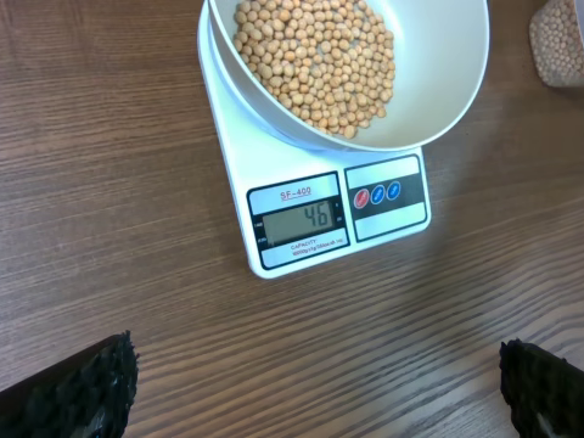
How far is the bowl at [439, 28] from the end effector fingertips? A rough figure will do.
24 centimeters
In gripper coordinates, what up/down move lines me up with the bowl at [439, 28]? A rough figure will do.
up by 7 centimeters
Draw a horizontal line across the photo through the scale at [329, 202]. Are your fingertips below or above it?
below
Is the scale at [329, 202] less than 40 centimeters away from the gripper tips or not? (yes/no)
yes
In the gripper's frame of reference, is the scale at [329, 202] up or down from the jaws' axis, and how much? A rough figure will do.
down by 4 centimeters
